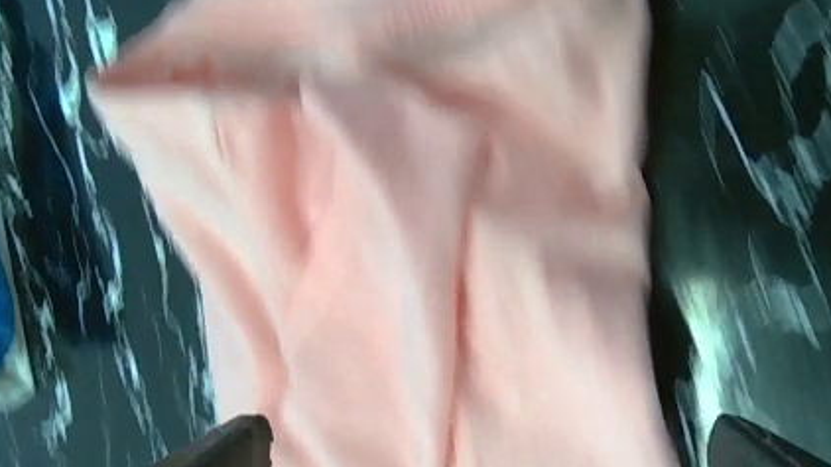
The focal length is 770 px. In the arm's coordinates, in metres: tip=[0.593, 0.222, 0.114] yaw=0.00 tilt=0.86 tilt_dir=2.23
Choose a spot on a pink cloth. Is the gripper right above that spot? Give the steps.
Pink cloth: at (381, 142)
Where the gripper would land: (685, 334)
Error right in the picture ~ -0.079 m
Error up in the picture ~ 0.056 m
Picture right, in the arm's axes = (cos(yaw), sin(yaw)) = (cos(0.00), sin(0.00)) = (1.000, 0.000)
Picture up, in the arm's axes = (-sin(yaw), cos(yaw)) = (0.000, 1.000)
Move = error right * picture right + error up * picture up = -0.079 * (1.000, 0.000) + 0.056 * (0.000, 1.000) = (-0.079, 0.056) m
Goal = tip + move = (0.593, 0.222) + (-0.079, 0.056) = (0.514, 0.278) m
Length of the move = sqrt((-0.079)**2 + 0.056**2) = 0.097 m
Lined up (within 0.02 m)? 0.097 >= 0.02, so no
